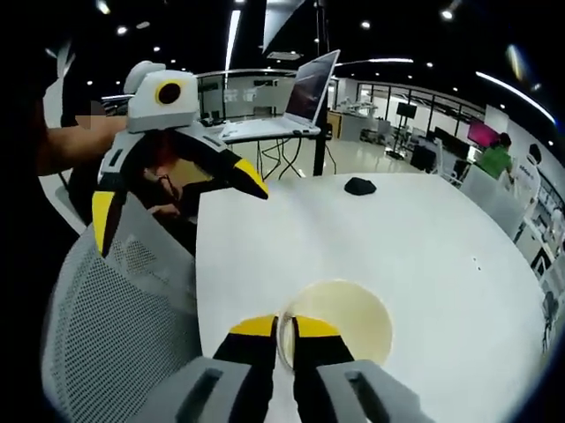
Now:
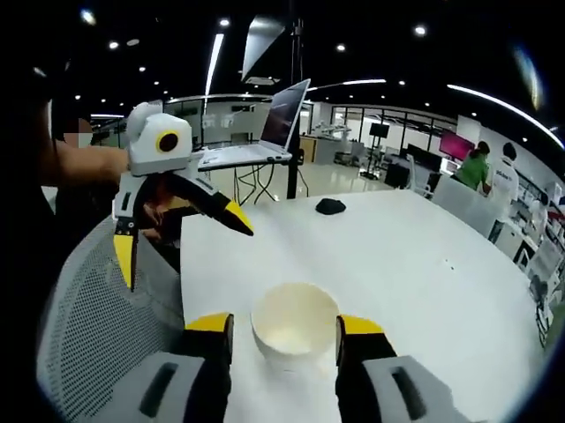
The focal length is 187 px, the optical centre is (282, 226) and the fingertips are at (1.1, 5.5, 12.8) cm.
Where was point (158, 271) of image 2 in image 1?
[170, 255]
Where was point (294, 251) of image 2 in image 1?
[321, 234]
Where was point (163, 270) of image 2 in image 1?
[175, 251]
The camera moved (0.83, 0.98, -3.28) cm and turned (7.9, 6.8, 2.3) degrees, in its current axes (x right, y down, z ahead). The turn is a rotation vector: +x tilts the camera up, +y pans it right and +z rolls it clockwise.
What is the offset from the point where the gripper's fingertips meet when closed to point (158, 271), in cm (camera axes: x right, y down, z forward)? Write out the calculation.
Match in image 1: (170, 255)
Lens distortion: too large to triangulate
Estimated depth ≈ 26.1 cm
Right of the camera ≈ -21.3 cm
Down from the camera ≈ 7.7 cm
Offset = (right, down, depth) - fingertips = (-21.3, 7.7, 26.1) - (1.1, 5.5, 12.8) = (-22.4, 2.2, 13.3) cm
Between the fingers? no
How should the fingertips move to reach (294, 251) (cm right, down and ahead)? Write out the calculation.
Match in image 1: (321, 234)
Lens distortion: small
Corrected for the turn = (321, 234) rotated by (-7.9, -6.8, -2.3) degrees = (299, 259)
Disparity in y = 259 - 251 = 8 px, too small to triangulate
Estimated depth ≈ 39.2 cm
Right of the camera = (x - centre x) · depth / focal length = (294 - 282) · 39.2 / 187 = 2.5 cm
Down from the camera = (y - centre y) · depth / focal length = (251 - 226) · 39.2 / 187 = 5.2 cm
Offset = (right, down, depth) - fingertips = (2.5, 5.2, 39.2) - (1.1, 5.5, 12.8) = (1.4, -0.3, 26.4) cm
Between the fingers? no
